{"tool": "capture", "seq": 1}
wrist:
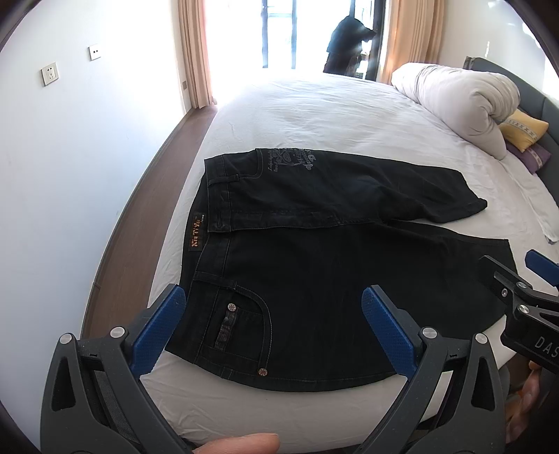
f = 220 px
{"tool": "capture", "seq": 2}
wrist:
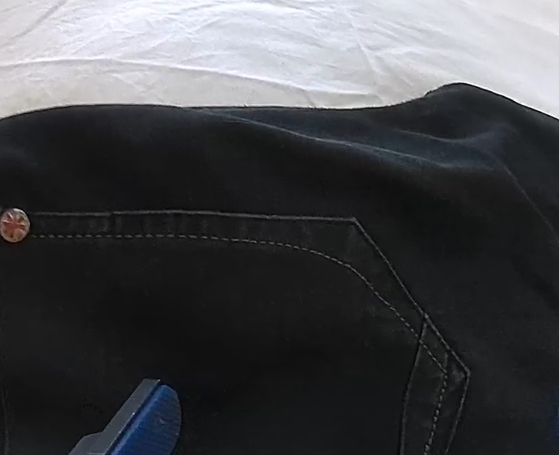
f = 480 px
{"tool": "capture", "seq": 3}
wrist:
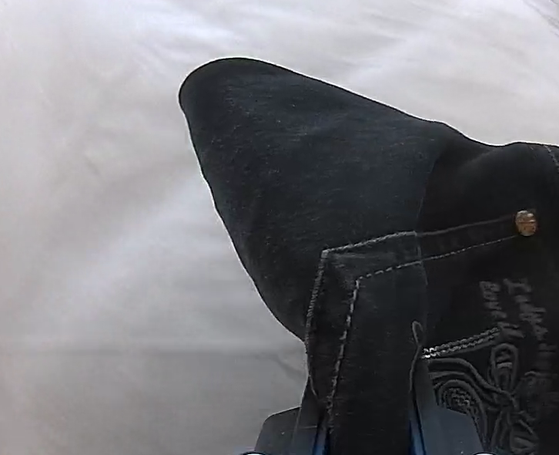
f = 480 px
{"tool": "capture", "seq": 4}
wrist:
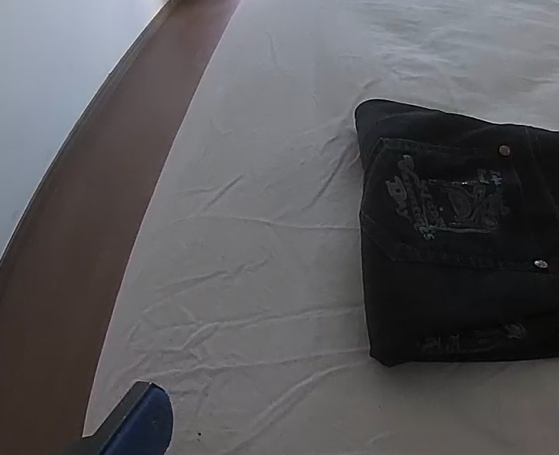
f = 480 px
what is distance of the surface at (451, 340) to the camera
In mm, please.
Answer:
286 millimeters
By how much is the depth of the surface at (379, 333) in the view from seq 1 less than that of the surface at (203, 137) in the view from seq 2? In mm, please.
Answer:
72 millimeters
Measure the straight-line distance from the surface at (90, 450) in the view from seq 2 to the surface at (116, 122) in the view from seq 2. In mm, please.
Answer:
112 millimeters
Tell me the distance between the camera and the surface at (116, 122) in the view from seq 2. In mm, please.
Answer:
160 millimeters
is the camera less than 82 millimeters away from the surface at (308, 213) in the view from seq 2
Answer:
No
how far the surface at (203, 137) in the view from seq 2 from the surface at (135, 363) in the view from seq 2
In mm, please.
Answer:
79 millimeters
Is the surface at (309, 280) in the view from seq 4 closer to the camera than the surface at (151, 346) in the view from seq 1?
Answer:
No
